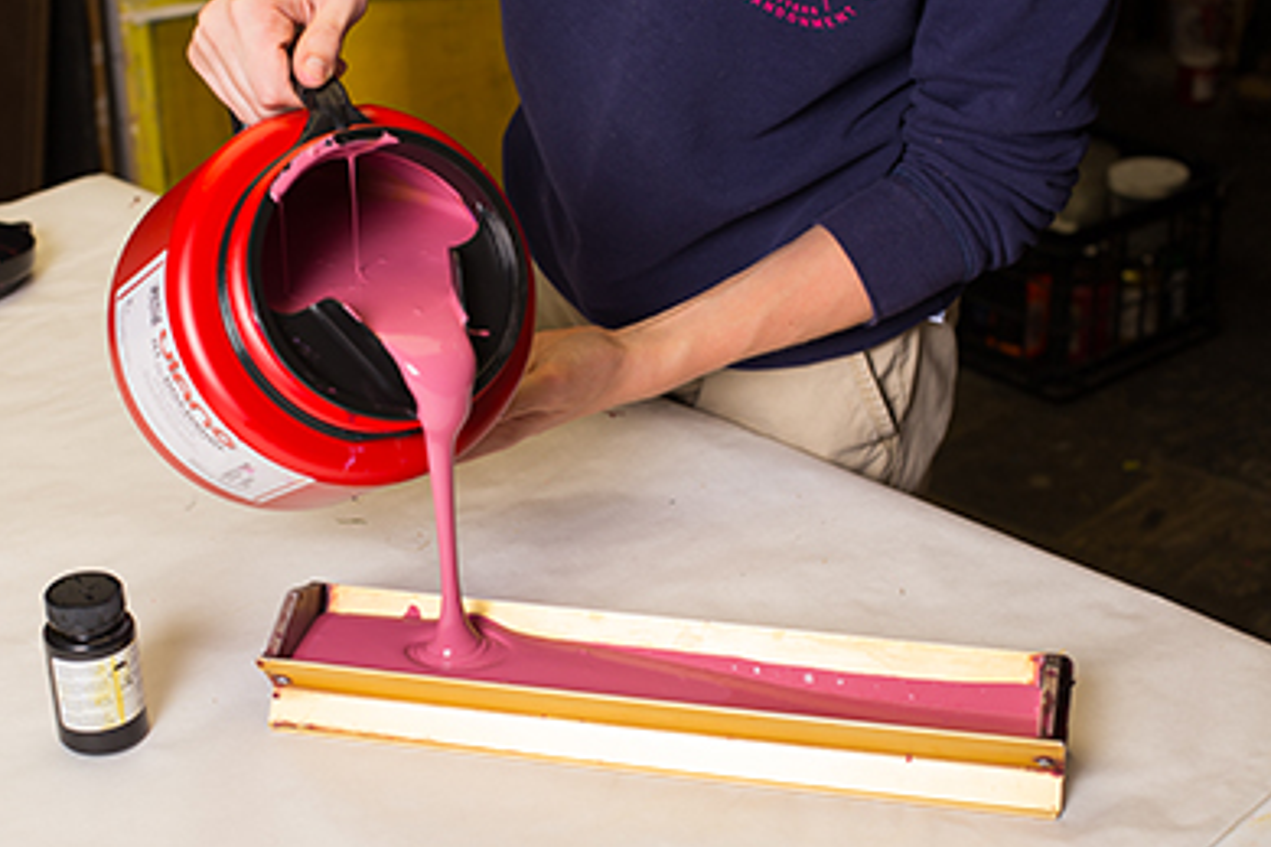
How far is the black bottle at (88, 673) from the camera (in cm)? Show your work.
Endpoints: (81, 570), (105, 754)
True span ≈ 11.7 cm
Span in pixels = sqrt((105 - 81)^2 + (754 - 570)^2) = 186 px
Focal length ≈ 1530 px
Depth = focal length * true span / span in pixels = 1530 * 11.7 / 186 = 96.2 cm
